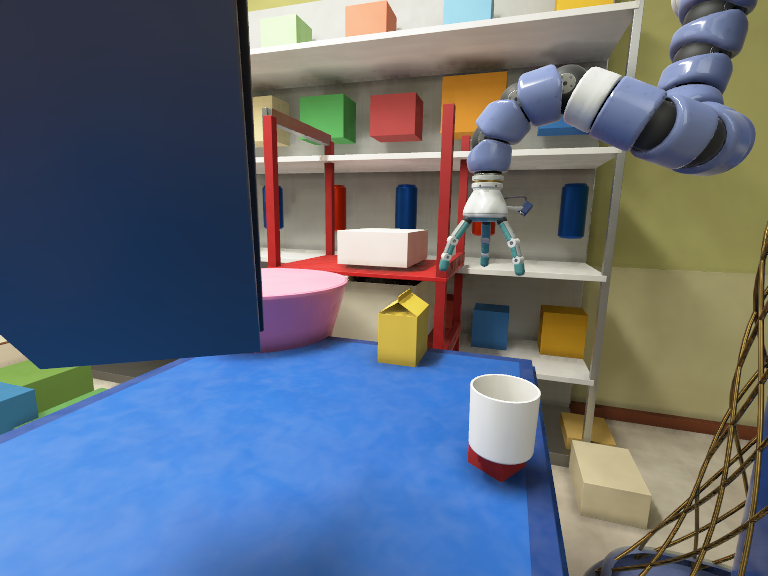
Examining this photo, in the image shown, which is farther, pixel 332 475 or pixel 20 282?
pixel 332 475

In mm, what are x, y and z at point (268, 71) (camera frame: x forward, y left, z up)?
(2118, 621, 1164)

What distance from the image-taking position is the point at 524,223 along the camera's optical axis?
2.12 m

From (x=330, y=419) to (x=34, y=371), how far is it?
7.092 ft

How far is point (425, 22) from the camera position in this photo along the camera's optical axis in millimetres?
2100

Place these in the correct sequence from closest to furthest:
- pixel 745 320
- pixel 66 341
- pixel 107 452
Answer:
pixel 66 341, pixel 107 452, pixel 745 320

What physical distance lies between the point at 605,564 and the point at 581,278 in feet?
3.28

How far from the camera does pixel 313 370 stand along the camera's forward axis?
92.2 centimetres

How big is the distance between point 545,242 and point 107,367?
9.471 feet

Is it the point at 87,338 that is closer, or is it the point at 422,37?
the point at 87,338

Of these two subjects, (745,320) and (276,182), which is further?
(745,320)

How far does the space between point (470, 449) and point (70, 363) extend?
501mm

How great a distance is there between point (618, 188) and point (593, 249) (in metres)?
0.66

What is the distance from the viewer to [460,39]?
1.70 meters

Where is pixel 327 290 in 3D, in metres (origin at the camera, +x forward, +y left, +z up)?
(1.068, 0.153, -0.007)

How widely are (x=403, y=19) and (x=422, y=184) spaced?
87.7 centimetres

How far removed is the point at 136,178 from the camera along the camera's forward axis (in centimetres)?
22.6

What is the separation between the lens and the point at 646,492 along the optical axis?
141.2cm

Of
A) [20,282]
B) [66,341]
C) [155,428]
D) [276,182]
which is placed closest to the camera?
[20,282]

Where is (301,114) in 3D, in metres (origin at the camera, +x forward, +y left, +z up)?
(2.154, 0.451, 0.949)

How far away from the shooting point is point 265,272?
136.5 cm

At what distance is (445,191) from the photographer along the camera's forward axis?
1287 millimetres

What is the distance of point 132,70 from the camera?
180 millimetres
